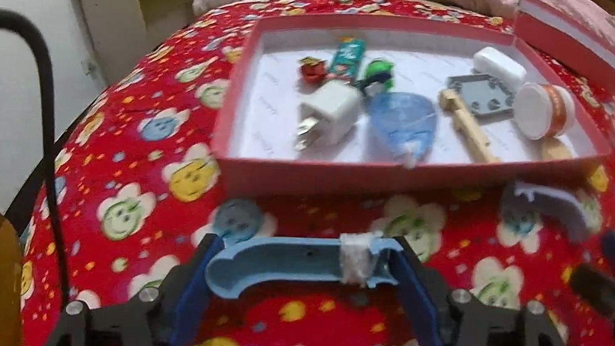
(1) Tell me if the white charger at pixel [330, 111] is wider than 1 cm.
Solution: yes
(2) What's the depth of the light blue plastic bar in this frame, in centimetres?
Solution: 10.2
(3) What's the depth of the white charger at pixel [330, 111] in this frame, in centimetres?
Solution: 14.5
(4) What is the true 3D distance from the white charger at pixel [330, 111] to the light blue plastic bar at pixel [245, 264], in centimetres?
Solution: 8.8
